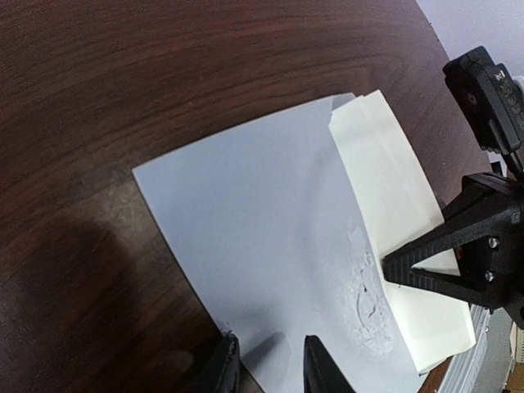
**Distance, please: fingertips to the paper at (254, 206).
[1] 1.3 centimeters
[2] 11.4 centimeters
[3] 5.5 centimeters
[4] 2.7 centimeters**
[3] 5.5 centimeters

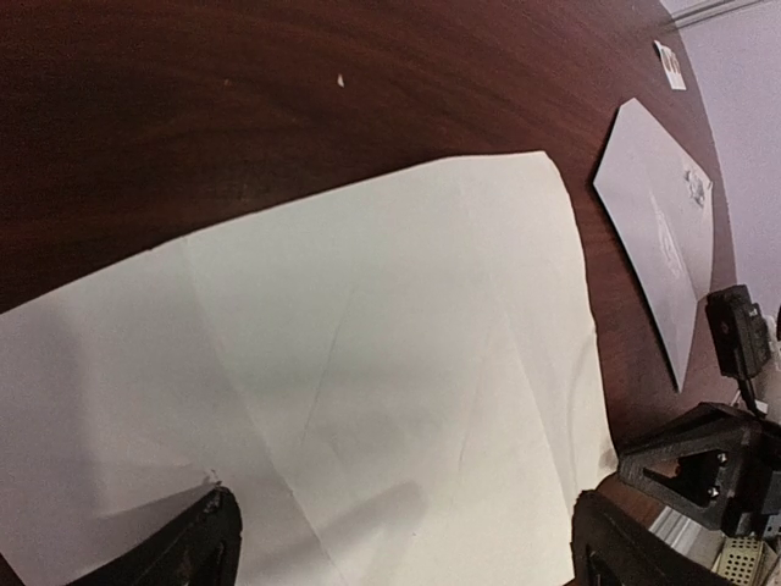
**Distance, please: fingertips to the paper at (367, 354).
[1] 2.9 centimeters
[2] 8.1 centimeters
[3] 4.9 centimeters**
[3] 4.9 centimeters

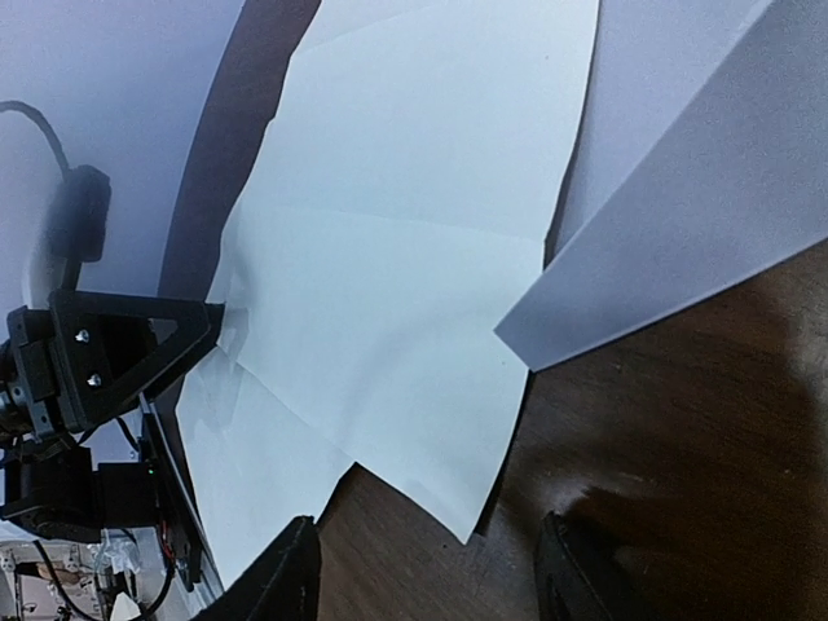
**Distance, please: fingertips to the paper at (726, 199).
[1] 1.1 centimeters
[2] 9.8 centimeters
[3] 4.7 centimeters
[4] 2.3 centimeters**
[2] 9.8 centimeters

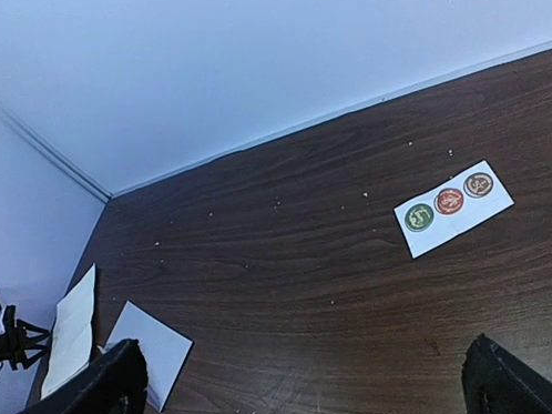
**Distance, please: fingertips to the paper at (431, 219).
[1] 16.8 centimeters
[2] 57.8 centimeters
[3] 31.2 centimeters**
[3] 31.2 centimeters

